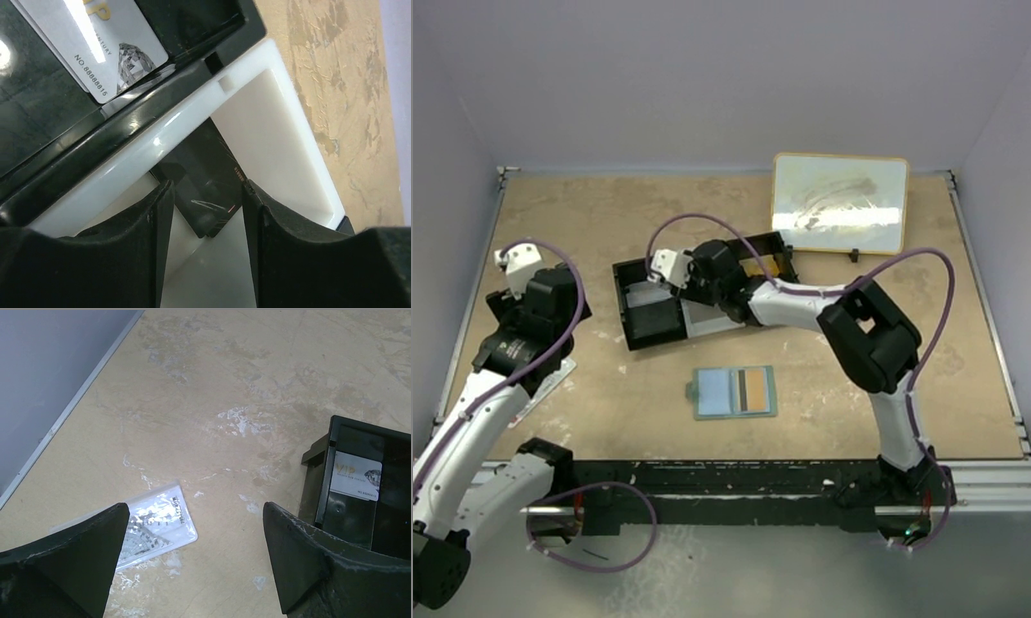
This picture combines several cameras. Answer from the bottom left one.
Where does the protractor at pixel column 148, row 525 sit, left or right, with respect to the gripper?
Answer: Left, as far as I can tell.
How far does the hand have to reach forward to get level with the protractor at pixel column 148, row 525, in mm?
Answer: 77 mm.
